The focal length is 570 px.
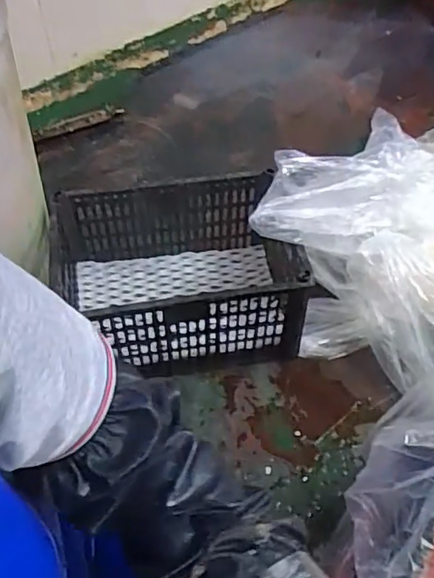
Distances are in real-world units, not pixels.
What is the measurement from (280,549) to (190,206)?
857 millimetres

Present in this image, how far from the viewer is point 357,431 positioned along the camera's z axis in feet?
3.40

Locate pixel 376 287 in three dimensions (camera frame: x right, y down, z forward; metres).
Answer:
(0.297, -0.002, 1.052)

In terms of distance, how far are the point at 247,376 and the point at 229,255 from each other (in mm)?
283

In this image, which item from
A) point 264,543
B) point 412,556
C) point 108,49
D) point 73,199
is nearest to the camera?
point 264,543

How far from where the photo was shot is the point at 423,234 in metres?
1.14

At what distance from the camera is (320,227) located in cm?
106.8

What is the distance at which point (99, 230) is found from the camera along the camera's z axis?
3.696ft

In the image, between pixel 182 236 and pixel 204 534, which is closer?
pixel 204 534

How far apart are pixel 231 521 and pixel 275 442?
0.69 metres

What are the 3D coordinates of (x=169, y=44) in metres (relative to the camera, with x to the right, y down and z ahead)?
(-0.144, -0.744, 1.765)

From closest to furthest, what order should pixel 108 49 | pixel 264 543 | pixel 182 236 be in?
pixel 264 543
pixel 182 236
pixel 108 49

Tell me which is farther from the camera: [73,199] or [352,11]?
[352,11]

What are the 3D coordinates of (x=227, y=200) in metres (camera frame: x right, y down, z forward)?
(0.021, -0.176, 1.143)

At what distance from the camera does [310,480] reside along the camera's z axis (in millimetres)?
992

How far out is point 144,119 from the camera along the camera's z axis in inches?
61.76

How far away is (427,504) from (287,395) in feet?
1.78

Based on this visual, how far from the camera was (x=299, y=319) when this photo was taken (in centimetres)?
106.6

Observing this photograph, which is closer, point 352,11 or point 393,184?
point 393,184

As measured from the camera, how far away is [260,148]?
1.50 meters

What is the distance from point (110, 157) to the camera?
58.46 inches

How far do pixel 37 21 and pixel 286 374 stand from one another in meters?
1.03

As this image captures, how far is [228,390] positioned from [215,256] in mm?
306
